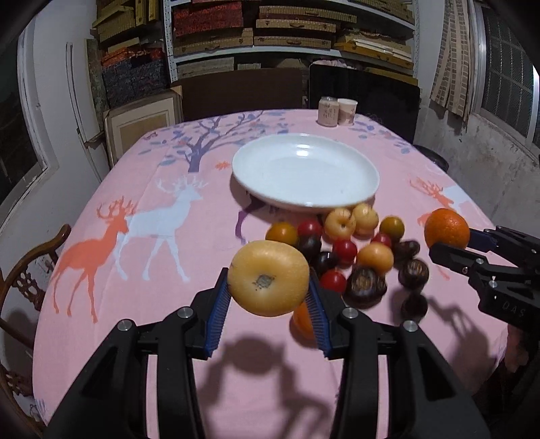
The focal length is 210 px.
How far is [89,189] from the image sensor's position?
1.06 m

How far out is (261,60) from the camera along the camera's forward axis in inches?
43.70

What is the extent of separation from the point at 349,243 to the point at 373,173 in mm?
177

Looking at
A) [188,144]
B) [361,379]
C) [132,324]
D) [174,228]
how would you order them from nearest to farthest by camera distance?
[361,379] < [132,324] < [174,228] < [188,144]

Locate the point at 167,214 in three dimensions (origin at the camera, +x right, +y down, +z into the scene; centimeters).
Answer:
(-15.5, -1.3, 29.6)

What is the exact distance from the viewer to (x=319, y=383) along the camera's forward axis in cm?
13.6

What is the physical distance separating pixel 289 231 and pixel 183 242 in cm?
13.9

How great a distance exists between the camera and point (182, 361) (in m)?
0.05

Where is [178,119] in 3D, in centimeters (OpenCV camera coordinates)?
(-59.0, -68.5, 116.8)

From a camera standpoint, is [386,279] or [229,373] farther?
[386,279]

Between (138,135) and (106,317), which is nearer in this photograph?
(106,317)

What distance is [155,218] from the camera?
0.29 m

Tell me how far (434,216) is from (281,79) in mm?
1395

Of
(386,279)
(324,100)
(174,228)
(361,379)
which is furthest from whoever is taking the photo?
(324,100)

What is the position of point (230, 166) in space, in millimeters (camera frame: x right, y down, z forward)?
(-71, -109, 393)

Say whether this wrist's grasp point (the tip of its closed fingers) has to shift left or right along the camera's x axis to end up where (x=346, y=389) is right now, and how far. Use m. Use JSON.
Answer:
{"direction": "right", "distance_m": 0.022}

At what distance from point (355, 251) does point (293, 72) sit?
1.38 metres

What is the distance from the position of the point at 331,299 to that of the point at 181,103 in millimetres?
1453

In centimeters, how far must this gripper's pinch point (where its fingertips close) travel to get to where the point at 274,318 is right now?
8.2

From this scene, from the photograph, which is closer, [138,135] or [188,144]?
[188,144]

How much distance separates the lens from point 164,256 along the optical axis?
23.9cm

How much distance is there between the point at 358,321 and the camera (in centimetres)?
6.6

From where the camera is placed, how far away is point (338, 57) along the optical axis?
1.08 m

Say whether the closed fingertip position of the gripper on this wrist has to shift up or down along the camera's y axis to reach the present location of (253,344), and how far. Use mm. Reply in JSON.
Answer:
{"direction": "down", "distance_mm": 78}

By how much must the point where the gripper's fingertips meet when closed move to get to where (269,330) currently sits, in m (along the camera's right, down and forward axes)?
(0.003, 0.067, 0.048)

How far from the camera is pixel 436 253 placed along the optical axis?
0.12m

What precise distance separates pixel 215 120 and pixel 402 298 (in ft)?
2.29
